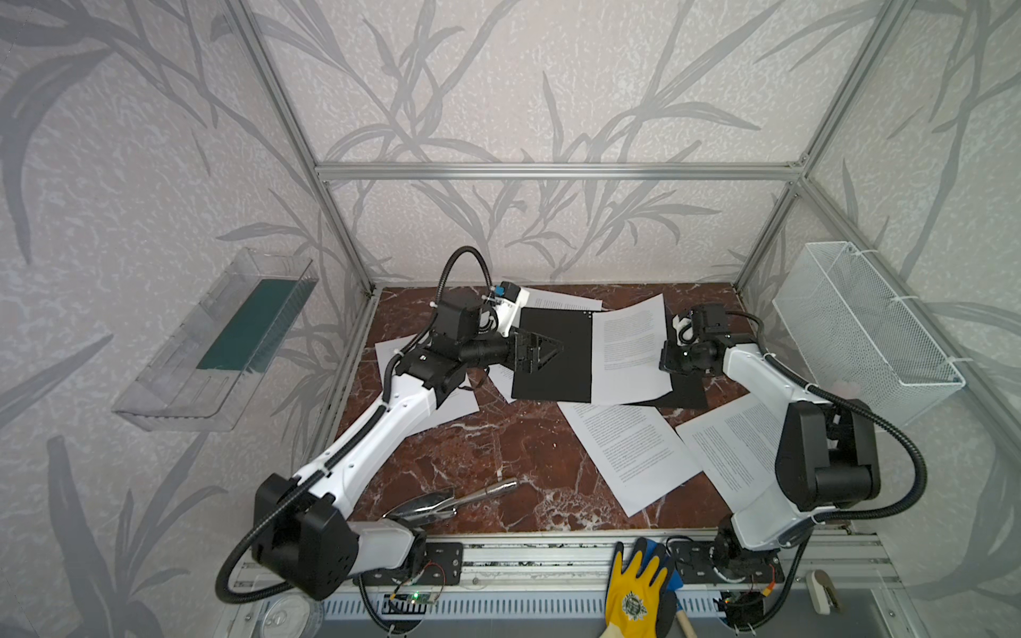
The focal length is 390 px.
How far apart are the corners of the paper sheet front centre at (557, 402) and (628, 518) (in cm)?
29.4
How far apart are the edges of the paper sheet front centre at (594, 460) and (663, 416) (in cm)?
20.8
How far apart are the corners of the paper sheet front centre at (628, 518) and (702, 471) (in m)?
0.20
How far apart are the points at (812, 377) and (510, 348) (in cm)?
62.3
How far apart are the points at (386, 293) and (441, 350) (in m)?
0.73
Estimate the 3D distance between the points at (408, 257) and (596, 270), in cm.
58.3
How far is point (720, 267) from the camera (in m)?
1.24
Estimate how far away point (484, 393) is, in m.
1.00
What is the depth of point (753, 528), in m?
0.61
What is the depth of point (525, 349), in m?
0.66
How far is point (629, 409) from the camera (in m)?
0.97
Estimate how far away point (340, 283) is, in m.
1.13
